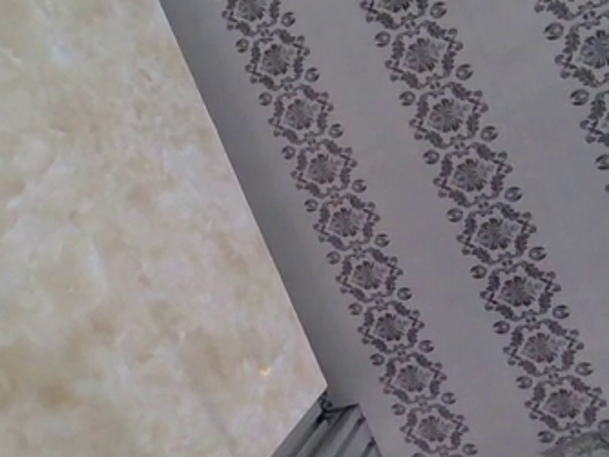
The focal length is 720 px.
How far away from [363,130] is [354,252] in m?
0.125

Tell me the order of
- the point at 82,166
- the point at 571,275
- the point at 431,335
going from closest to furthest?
the point at 82,166
the point at 571,275
the point at 431,335

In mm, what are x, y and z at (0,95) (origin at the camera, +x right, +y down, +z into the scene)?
(-212, -94, 484)

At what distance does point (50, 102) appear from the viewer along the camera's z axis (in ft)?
1.728

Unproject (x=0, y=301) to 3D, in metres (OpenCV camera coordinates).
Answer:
(-0.188, 0.045, 0.425)

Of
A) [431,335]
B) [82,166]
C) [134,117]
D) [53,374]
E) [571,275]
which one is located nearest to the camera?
[53,374]

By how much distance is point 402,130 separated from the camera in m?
0.706

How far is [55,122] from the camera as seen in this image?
1.722 ft

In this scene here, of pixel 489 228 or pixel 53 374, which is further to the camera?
pixel 489 228

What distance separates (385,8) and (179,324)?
1.144ft

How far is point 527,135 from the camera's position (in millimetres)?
667

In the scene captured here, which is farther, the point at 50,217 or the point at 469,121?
the point at 469,121

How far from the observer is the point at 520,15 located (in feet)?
2.119

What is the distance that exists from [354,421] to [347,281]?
0.153 metres

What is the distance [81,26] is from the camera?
0.591 metres

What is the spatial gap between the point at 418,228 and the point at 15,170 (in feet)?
1.306

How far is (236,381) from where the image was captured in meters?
0.612

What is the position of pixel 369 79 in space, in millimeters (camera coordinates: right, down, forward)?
(60, -142, 705)

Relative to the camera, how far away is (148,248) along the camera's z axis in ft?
1.874

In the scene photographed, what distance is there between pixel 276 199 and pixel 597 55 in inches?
12.71

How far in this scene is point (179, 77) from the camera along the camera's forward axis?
70.1 centimetres

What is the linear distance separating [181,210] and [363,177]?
198mm

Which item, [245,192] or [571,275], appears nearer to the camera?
[571,275]
